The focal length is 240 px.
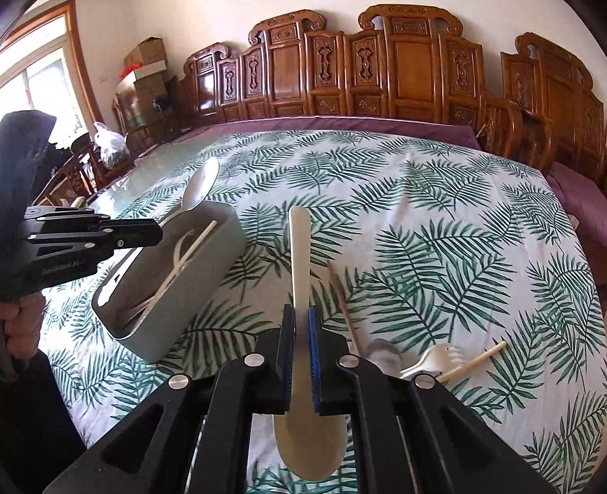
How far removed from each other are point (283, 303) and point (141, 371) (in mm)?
179

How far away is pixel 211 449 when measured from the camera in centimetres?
4.0

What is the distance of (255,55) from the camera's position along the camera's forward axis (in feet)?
3.772

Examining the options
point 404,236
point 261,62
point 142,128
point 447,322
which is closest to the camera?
point 447,322

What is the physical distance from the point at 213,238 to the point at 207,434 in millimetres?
223

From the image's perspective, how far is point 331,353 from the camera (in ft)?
0.278

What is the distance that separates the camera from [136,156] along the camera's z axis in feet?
4.712

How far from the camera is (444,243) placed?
0.858 ft

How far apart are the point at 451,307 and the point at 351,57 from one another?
1.268 metres

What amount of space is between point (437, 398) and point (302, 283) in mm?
87

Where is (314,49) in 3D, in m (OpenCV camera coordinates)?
(0.063, -1.072, 0.997)

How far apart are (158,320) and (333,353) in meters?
0.188

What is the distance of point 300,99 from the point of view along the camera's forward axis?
3.925 feet

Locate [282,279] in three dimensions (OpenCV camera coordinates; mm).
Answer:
(-23, 35, 263)

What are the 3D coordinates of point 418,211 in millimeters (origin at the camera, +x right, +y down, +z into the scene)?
(159, -50, 310)

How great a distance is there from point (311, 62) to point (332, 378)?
1.434 metres

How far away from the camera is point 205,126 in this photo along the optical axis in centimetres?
159.4

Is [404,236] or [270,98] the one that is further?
[270,98]

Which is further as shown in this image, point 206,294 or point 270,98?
point 270,98

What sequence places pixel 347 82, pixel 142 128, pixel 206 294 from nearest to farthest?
pixel 206 294, pixel 347 82, pixel 142 128

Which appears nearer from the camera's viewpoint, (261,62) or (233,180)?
(233,180)

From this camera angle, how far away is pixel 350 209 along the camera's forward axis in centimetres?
33.3

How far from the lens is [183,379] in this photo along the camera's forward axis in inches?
2.52
